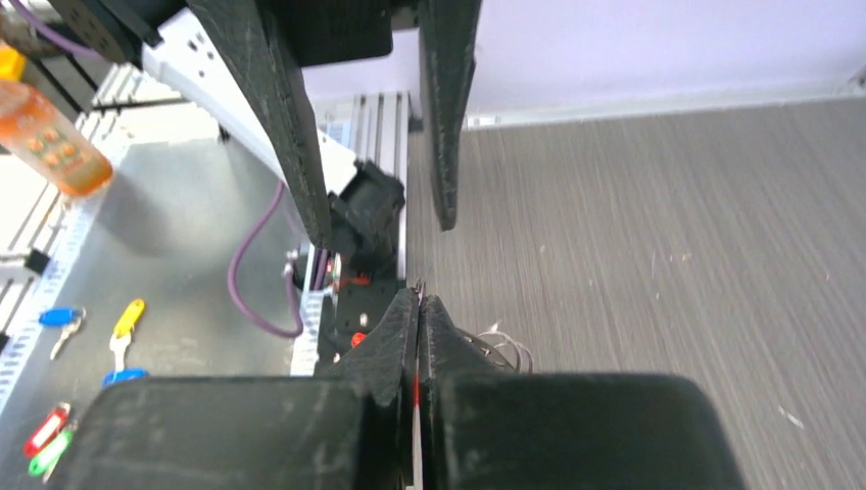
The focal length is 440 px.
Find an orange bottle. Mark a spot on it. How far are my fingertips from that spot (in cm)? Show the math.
Where the fingertips would meet: pixel (418, 304), depth ~ 14.9 cm
Orange bottle: pixel (40, 137), depth ~ 56.9 cm
Ahead = object depth - fingertip depth = 56.9 - 14.9 = 42.0 cm
Right of the fingertips ~ -50.2 cm
Down from the fingertips ~ -16.5 cm
Straight-line distance = sqrt(ahead**2 + right**2 + down**2) = sqrt(42.0**2 + (-50.2)**2 + (-16.5)**2) = 67.5 cm
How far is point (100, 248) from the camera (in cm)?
61.2
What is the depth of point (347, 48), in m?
0.17
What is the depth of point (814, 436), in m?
0.41
